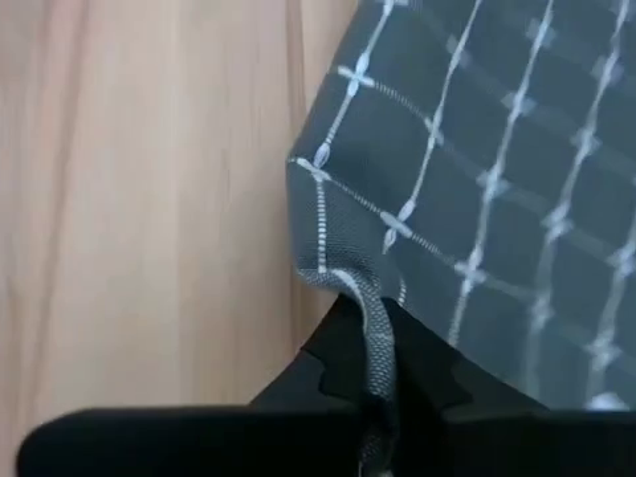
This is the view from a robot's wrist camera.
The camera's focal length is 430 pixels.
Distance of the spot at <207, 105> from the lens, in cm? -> 15.2
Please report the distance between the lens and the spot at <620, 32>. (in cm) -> 18.1
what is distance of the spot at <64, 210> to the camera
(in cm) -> 13.8
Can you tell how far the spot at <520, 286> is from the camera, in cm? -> 15.3
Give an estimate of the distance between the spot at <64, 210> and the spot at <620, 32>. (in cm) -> 23.0
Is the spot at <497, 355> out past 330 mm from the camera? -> No
